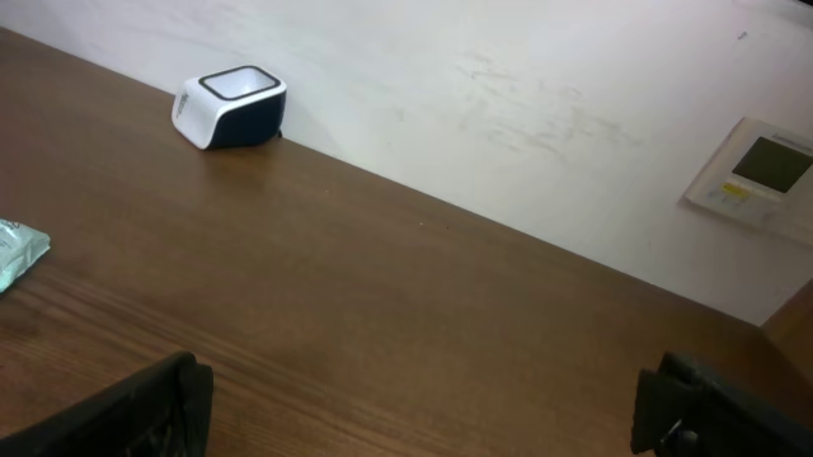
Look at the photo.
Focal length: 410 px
How far off are the gripper fingertips from the green packet at 23,241 (cm)? 30 cm
